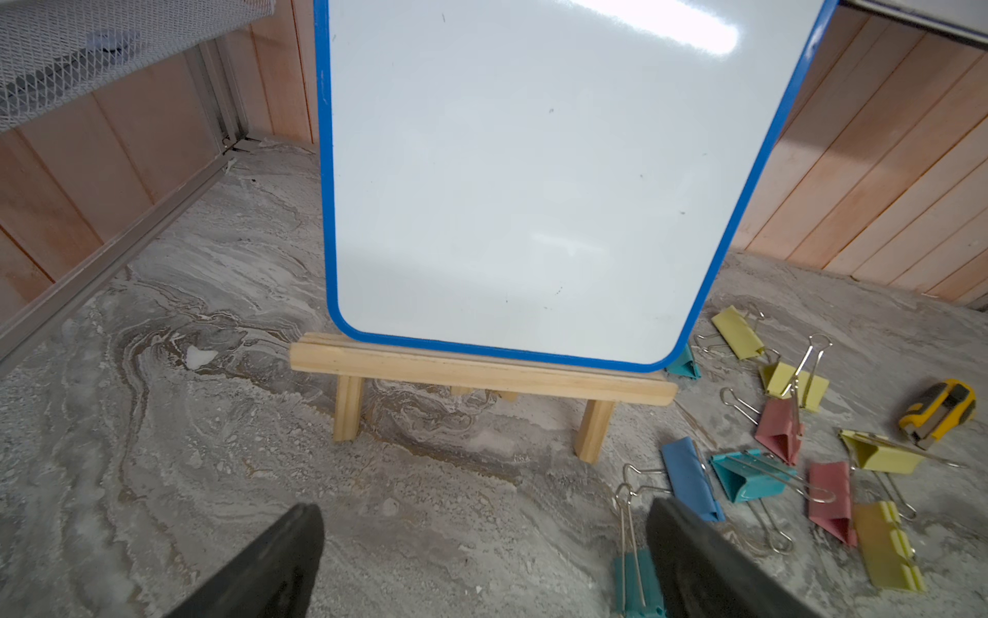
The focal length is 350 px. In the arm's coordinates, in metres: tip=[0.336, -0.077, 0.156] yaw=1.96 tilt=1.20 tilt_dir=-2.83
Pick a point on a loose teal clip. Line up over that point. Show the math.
Loose teal clip: pixel (633, 583)
Going straight down, the gripper lands at: (439, 579)
Gap right in the picture ≈ 0.110 m
Gap up in the picture ≈ -0.002 m
Picture right, in the arm's axes = (cos(yaw), sin(yaw)) = (cos(1.96), sin(1.96)) = (-0.379, 0.925)
Picture up, in the arm's axes = (-sin(yaw), cos(yaw)) = (-0.925, -0.379)
Move = gap right × picture right + gap up × picture up = 0.110 × (-0.379, 0.925) + (-0.002) × (-0.925, -0.379) = (-0.040, 0.103) m
Goal = tip + move = (0.336, -0.077) + (-0.040, 0.103) = (0.296, 0.026) m
Distance to move = √((-0.040)² + 0.103²) = 0.110 m
Lined up before the move (within 0.02 m)? 0.110 ≥ 0.02, so no
